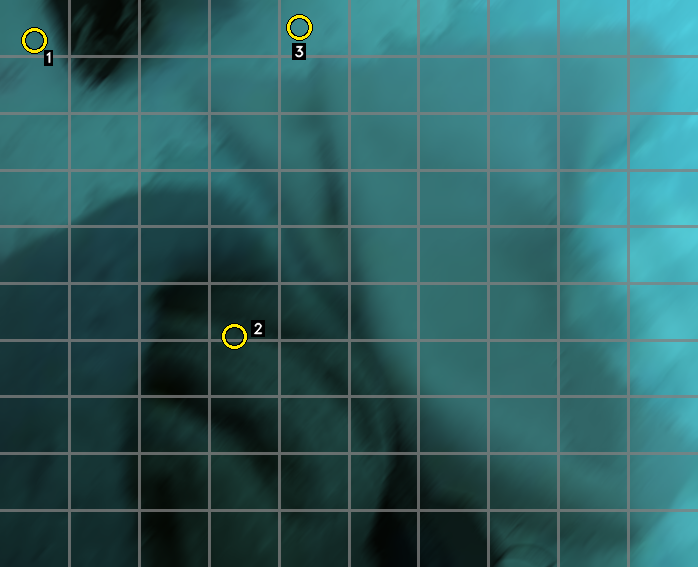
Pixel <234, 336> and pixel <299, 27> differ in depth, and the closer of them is pixel <234, 336>.
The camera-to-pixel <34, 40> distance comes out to 6.7 in.
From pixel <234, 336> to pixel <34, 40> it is 5.3 in.
